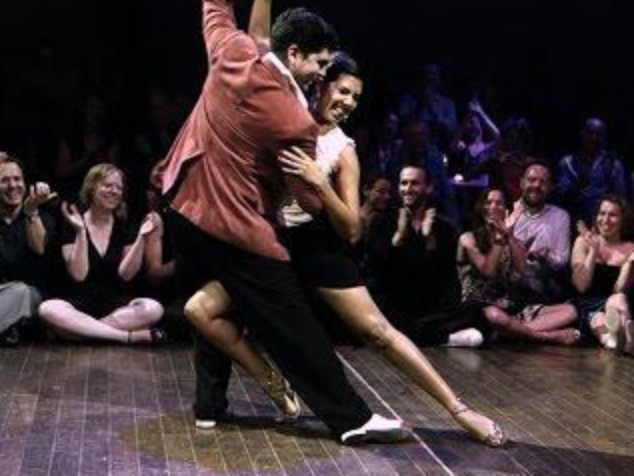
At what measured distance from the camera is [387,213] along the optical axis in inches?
272

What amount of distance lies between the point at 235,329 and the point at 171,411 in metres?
0.56

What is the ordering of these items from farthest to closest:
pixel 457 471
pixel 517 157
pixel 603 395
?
pixel 517 157 > pixel 603 395 > pixel 457 471

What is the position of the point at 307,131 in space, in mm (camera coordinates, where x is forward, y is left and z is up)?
(4242, 32, 341)

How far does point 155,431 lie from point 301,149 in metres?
1.13

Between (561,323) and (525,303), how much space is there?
0.22 meters

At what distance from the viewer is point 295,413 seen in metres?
4.74

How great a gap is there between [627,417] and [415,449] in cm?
112

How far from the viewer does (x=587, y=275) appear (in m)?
6.92

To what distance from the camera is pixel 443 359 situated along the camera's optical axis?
6.42 meters

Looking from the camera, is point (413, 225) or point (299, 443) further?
point (413, 225)

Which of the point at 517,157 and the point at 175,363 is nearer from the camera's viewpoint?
the point at 175,363

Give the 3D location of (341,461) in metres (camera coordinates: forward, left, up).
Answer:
(4.22, -0.08, -0.70)

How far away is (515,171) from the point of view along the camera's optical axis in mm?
7957

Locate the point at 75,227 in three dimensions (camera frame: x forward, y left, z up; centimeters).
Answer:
(660, 120, 5)

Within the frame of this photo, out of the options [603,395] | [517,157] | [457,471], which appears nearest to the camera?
[457,471]

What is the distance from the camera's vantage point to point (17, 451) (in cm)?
426

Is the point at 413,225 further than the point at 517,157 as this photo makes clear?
No

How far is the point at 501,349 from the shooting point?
6749 millimetres

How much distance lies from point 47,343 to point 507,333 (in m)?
2.30

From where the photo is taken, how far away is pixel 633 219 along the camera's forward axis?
279 inches

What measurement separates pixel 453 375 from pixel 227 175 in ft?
6.75

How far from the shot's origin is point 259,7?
4.39 meters
